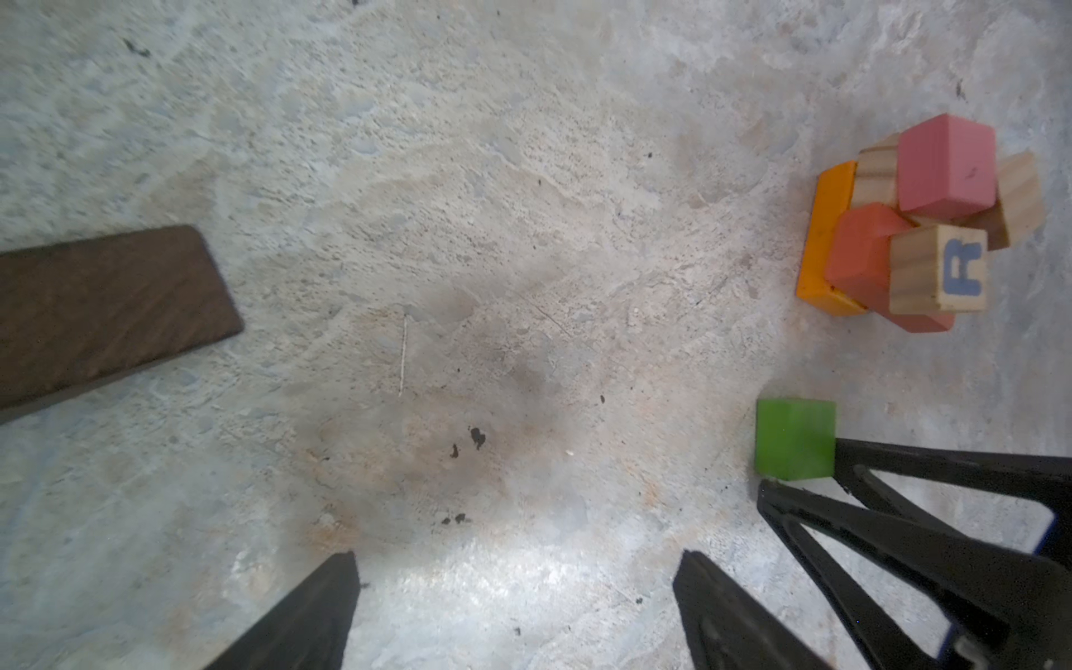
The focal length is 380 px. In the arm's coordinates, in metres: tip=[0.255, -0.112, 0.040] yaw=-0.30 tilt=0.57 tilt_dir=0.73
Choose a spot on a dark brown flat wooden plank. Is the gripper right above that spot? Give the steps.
Dark brown flat wooden plank: pixel (105, 307)
Going straight down, the gripper lands at: (480, 517)
Offset right in the image: about -0.094 m
Offset up in the image: about 0.062 m
Image right, in the arm's axes = (cos(yaw), sin(yaw)) = (cos(-0.30), sin(-0.30)) = (0.955, -0.296)
Image up, in the arm's axes = (-sin(yaw), cos(yaw)) = (0.296, 0.955)
Move = offset right * image right + offset up * image up = -0.094 * (0.955, -0.296) + 0.062 * (0.296, 0.955) = (-0.071, 0.087) m
Goal = tip + move = (0.255, -0.112) + (-0.071, 0.087) = (0.184, -0.025) m
Length of the move = sqrt((-0.071)^2 + 0.087^2) = 0.112 m
Lined up (within 0.02 m)? 0.112 >= 0.02, so no
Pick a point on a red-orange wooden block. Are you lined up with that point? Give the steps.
Red-orange wooden block: pixel (858, 255)
Going straight down, the gripper lands at: (480, 517)
Offset right in the image: about 0.146 m
Offset up in the image: about 0.088 m
Image right, in the arm's axes = (cos(yaw), sin(yaw)) = (cos(-0.30), sin(-0.30)) = (0.955, -0.296)
Image up, in the arm's axes = (-sin(yaw), cos(yaw)) = (0.296, 0.955)
Move = offset right * image right + offset up * image up = 0.146 * (0.955, -0.296) + 0.088 * (0.296, 0.955) = (0.165, 0.041) m
Goal = tip + move = (0.255, -0.112) + (0.165, 0.041) = (0.420, -0.071) m
Length of the move = sqrt(0.165^2 + 0.041^2) = 0.170 m
Lined up (within 0.02 m)? 0.170 >= 0.02, so no
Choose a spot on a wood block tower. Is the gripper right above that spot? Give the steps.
Wood block tower: pixel (905, 232)
Going straight down, the gripper lands at: (480, 517)
Offset right in the image: about 0.157 m
Offset up in the image: about 0.095 m
Image right, in the arm's axes = (cos(yaw), sin(yaw)) = (cos(-0.30), sin(-0.30)) = (0.955, -0.296)
Image up, in the arm's axes = (-sin(yaw), cos(yaw)) = (0.296, 0.955)
Move = offset right * image right + offset up * image up = 0.157 * (0.955, -0.296) + 0.095 * (0.296, 0.955) = (0.178, 0.044) m
Goal = tip + move = (0.255, -0.112) + (0.178, 0.044) = (0.433, -0.068) m
Length of the move = sqrt(0.178^2 + 0.044^2) = 0.183 m
Lined up (within 0.02 m)? 0.183 >= 0.02, so no
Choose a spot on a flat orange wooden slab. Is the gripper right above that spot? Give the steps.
Flat orange wooden slab: pixel (824, 243)
Going straight down, the gripper lands at: (480, 517)
Offset right in the image: about 0.153 m
Offset up in the image: about 0.098 m
Image right, in the arm's axes = (cos(yaw), sin(yaw)) = (cos(-0.30), sin(-0.30)) = (0.955, -0.296)
Image up, in the arm's axes = (-sin(yaw), cos(yaw)) = (0.296, 0.955)
Move = offset right * image right + offset up * image up = 0.153 * (0.955, -0.296) + 0.098 * (0.296, 0.955) = (0.175, 0.048) m
Goal = tip + move = (0.255, -0.112) + (0.175, 0.048) = (0.430, -0.064) m
Length of the move = sqrt(0.175^2 + 0.048^2) = 0.181 m
Lined up (within 0.02 m)? 0.181 >= 0.02, so no
